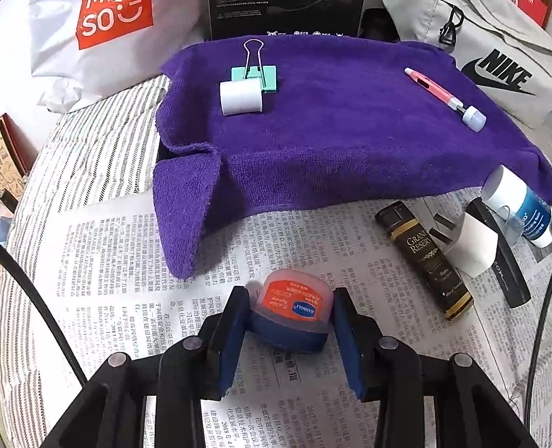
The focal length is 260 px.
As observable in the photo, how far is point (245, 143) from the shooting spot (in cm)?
17.4

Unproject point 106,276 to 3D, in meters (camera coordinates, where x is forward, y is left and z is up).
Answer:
(0.127, 0.101, -0.030)

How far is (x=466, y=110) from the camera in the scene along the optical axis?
0.20 meters

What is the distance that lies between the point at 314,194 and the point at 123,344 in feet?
0.44

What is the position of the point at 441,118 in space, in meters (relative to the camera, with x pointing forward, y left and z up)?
(0.208, -0.168, 0.109)

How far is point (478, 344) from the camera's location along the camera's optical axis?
4.05 inches

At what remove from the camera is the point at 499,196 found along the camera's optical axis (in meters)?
0.14

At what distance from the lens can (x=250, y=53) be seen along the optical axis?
23.5 centimetres

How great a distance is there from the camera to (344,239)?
0.471 feet

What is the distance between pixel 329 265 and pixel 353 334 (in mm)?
57

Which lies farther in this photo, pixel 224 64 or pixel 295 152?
pixel 224 64

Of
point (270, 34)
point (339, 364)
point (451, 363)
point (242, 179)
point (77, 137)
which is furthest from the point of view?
point (270, 34)

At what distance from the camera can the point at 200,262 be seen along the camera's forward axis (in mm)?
135

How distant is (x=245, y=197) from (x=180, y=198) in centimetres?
3.6

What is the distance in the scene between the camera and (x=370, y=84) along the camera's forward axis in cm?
23.4

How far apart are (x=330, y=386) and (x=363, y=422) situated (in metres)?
0.03
